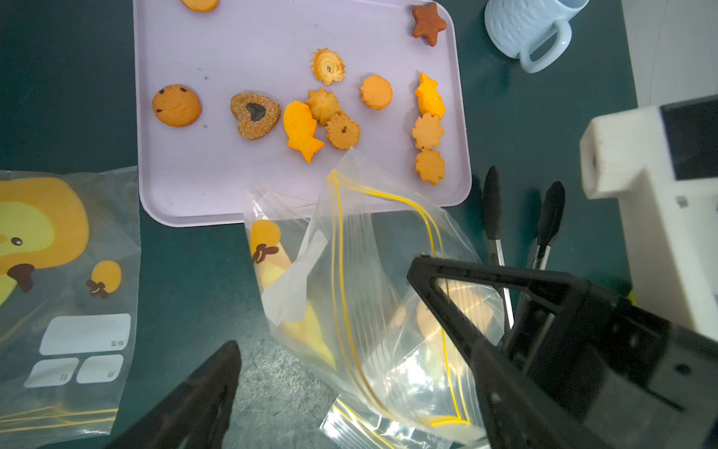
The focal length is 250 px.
Counting the brown star and the chip round, how many lie further left in the image than the chip round: none or one?
Answer:
none
Suppose an object were set at the exact midpoint of the brown star and the sugared heart. Would it show up right of the brown star in the image?
Answer:
no
Does hugging the left side of the frame give more or less clearance from the chip round than hugging the right side?
Answer:
less
If the image were displayed upside down on a monitor, which of the brown star or the sugared heart would a viewer see further up the screen?
Answer:
the sugared heart
If the photo were rotated a quarter turn clockwise, would the lilac tray at (233, 58) end up nearer the top or bottom?
Answer:
top
Would the cookies have a bigger row number than the brown star in an image array where row 0 is the top?
Answer:
yes
